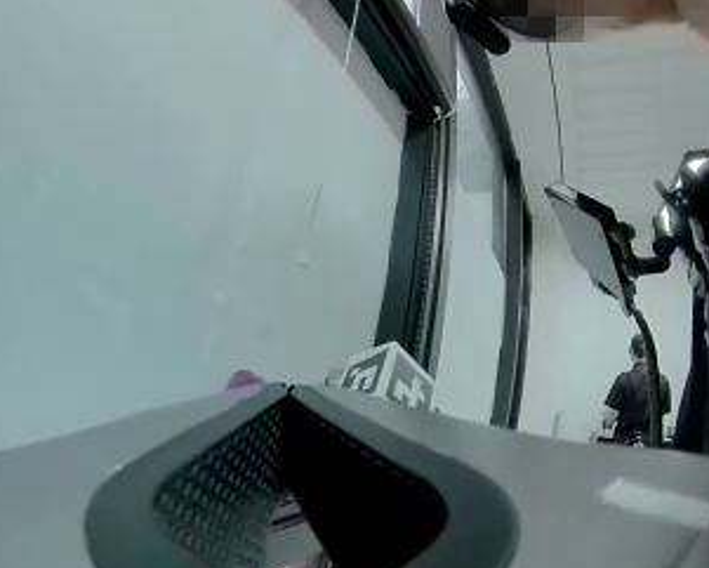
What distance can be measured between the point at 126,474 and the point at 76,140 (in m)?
0.304

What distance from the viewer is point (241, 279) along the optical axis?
41.7 centimetres

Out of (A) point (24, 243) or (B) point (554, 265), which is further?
(B) point (554, 265)

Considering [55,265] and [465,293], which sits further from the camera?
[465,293]

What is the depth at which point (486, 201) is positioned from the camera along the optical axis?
2.292m

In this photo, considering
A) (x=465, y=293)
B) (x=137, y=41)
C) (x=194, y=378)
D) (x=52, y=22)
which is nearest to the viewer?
(x=52, y=22)

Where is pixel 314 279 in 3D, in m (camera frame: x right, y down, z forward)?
(-0.060, -0.007, 0.541)

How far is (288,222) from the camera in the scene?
0.484 metres

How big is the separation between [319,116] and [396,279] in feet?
1.202

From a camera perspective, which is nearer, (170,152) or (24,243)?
(24,243)

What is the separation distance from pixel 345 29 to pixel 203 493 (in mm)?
751

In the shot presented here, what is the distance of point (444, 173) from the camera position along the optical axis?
2.641 feet

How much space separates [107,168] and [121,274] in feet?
0.330

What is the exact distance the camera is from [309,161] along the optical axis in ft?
1.693

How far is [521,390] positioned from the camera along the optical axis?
2975 millimetres

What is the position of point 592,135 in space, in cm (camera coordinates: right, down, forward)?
(181.1, -101.8, 233.2)

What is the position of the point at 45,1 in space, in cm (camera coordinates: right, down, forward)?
(-26.4, -24.2, 17.4)

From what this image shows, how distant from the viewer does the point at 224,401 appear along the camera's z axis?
9.7 centimetres

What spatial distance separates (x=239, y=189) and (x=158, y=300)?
165 mm

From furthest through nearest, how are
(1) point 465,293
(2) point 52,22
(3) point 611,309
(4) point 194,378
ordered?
1. (3) point 611,309
2. (1) point 465,293
3. (4) point 194,378
4. (2) point 52,22

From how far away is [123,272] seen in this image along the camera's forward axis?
0.938 feet

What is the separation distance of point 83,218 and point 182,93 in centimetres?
17.7

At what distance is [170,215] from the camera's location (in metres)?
0.325
